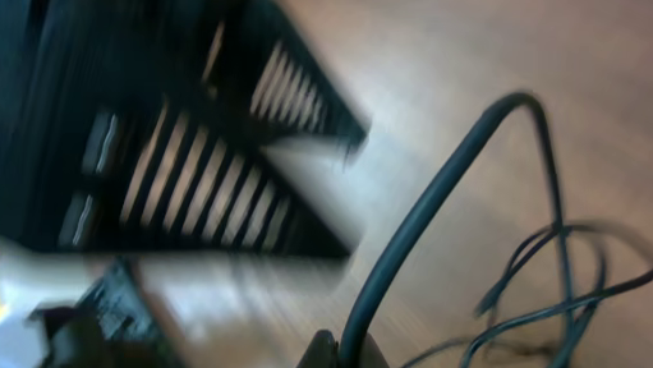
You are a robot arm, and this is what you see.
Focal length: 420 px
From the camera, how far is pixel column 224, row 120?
About 8.9 cm
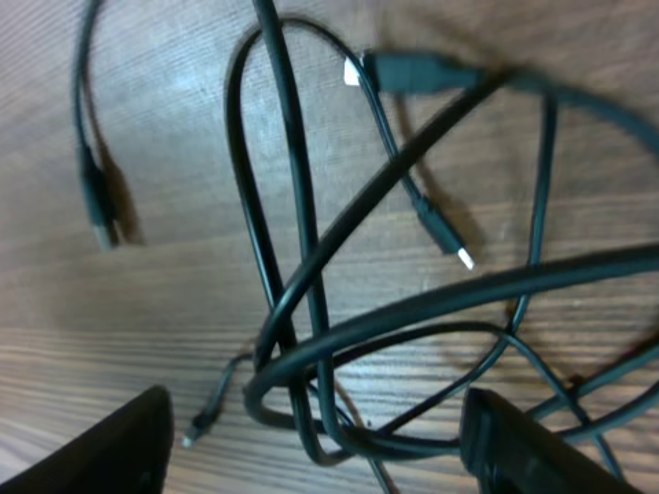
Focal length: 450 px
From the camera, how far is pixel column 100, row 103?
About 19.6 cm
